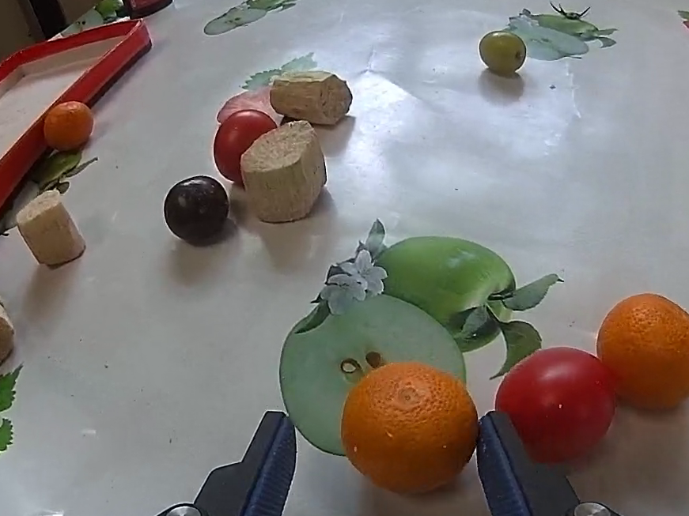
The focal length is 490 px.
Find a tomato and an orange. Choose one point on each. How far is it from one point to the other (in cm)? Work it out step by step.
Tomato: pixel (558, 398), depth ~ 11.3 cm
Orange: pixel (408, 423), depth ~ 10.6 cm
Offset in the image plane ~ 3.7 cm
Depth offset = 11.3 - 10.6 = 0.7 cm
Straight-line distance = sqrt(offset in the image plane**2 + depth offset**2) = sqrt(3.7**2 + 0.7**2) = 3.8 cm
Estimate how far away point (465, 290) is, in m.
0.168
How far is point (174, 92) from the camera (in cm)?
29.3
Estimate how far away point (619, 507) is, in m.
0.117
